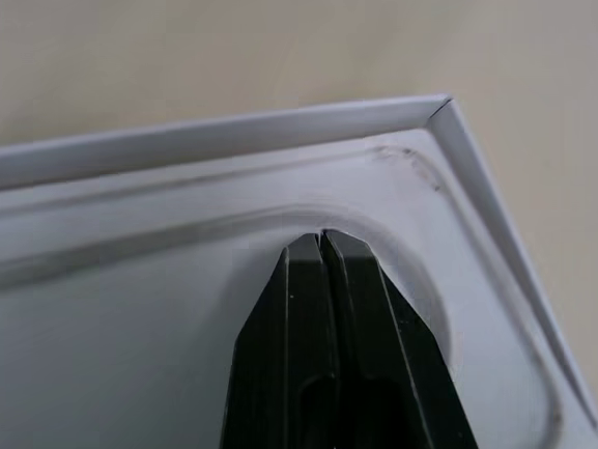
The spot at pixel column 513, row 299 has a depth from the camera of 4.4 inches.
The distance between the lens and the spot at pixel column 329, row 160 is 4.5 inches.
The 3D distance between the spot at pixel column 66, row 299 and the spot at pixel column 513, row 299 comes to 4.3 inches.
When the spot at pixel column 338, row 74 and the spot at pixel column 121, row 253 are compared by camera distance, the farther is the spot at pixel column 338, row 74.
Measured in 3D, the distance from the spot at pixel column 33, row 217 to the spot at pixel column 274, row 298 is 2.2 inches.
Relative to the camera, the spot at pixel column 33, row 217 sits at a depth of 3.4 inches.
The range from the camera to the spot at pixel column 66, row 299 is 3.2 inches.
